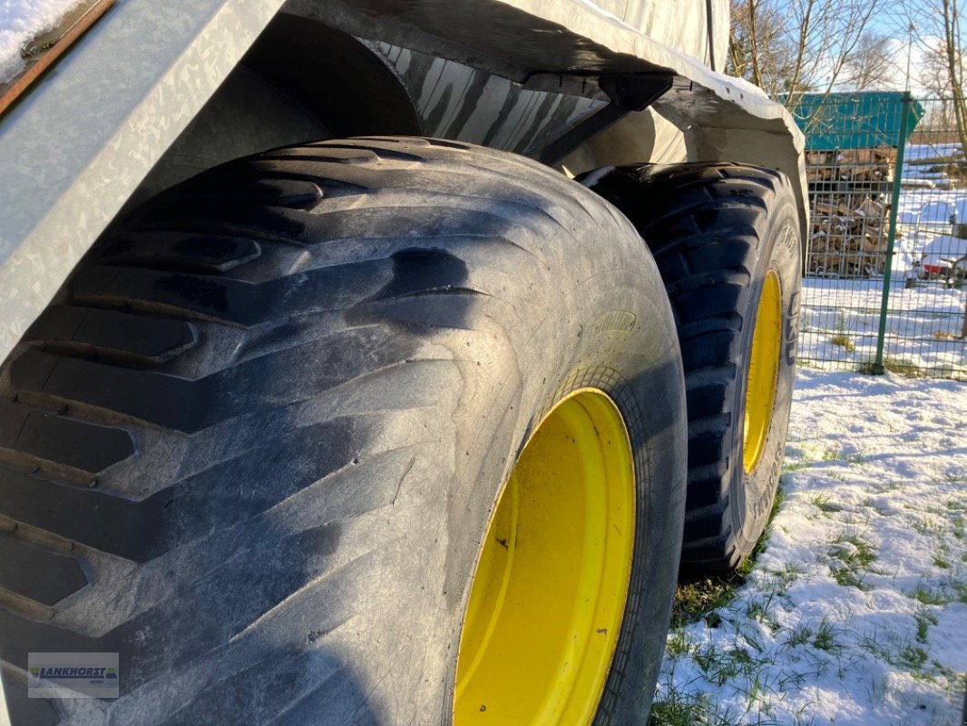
(1) which is bigger between the tire sidewall seen at (770, 464) and the yellow wheel rim seen at (762, 372)
Solution: The tire sidewall is larger.
(2) Calculate the distance from the tire sidewall seen at (770, 464) to the second tractor tire seen at (724, 332).
Solution: Close to 1.02 m.
(3) Tell me how far into the scene the second tractor tire seen at (724, 332) sits, measured from the camera.
Solution: Looks like 3.91 m.
